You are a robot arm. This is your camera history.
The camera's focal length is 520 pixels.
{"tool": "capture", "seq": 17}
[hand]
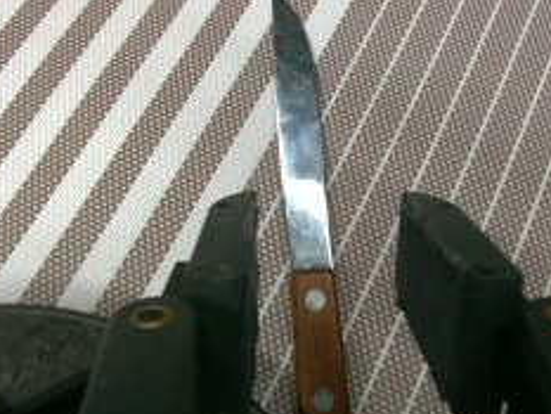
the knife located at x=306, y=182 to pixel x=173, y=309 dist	100 millimetres
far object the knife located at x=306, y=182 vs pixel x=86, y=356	the knife located at x=306, y=182
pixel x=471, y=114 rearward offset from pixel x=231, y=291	105 millimetres
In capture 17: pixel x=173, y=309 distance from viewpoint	70 millimetres
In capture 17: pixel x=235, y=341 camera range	73 millimetres
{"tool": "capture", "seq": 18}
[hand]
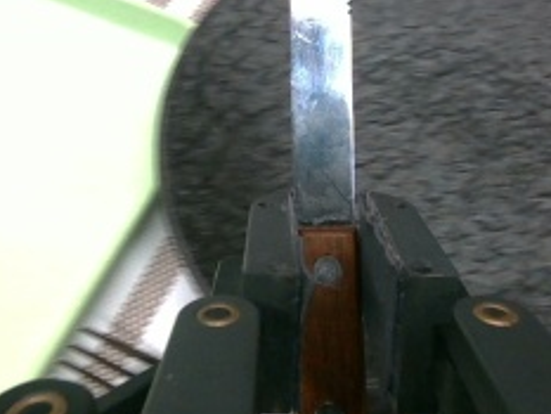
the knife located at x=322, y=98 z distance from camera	102 millimetres
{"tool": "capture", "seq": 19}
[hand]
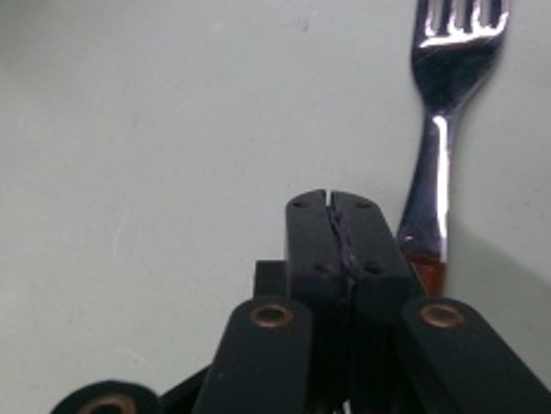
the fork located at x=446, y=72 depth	137 millimetres
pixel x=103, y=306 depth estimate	170 millimetres
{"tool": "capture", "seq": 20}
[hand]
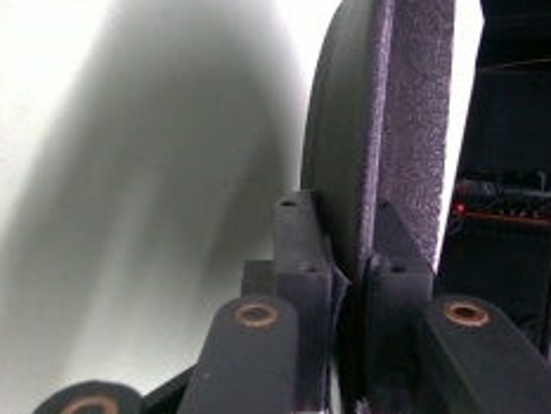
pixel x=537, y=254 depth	1779 millimetres
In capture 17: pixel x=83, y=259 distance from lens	165 millimetres
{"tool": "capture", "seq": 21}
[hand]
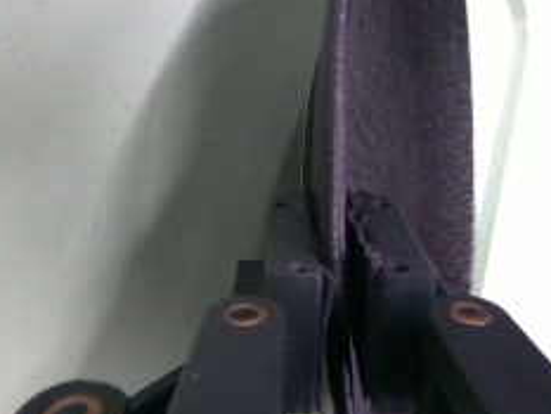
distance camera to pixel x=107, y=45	121 millimetres
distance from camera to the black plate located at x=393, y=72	178 millimetres
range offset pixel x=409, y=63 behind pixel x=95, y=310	61 millimetres
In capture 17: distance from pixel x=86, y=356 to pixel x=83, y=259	40 millimetres
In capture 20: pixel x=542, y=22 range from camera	1329 millimetres
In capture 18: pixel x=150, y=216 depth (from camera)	188 millimetres
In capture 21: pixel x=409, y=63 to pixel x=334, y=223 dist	115 millimetres
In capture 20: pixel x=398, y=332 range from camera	79 millimetres
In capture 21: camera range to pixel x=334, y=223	91 millimetres
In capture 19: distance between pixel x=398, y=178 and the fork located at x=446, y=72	32 millimetres
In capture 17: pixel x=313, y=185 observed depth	164 millimetres
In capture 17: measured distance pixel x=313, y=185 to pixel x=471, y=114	63 millimetres
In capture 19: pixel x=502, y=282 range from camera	113 millimetres
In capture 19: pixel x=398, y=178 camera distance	134 millimetres
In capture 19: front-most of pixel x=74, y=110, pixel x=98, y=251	pixel x=98, y=251
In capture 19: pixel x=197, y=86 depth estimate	183 millimetres
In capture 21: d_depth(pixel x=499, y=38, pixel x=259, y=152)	151 millimetres
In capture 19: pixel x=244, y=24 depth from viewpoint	182 millimetres
